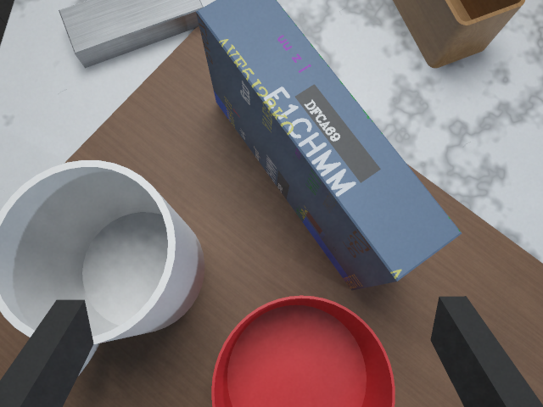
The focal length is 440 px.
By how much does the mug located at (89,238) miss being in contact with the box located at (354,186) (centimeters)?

6.0

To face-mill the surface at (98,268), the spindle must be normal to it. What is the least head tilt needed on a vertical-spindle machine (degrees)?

0

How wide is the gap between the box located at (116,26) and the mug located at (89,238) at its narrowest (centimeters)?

10.8

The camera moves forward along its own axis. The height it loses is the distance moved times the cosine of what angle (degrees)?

13

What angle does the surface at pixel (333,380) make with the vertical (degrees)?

90

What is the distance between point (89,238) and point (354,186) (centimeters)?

16.6

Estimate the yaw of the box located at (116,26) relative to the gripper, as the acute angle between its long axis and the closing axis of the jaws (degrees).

23

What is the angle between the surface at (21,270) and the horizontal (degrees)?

90

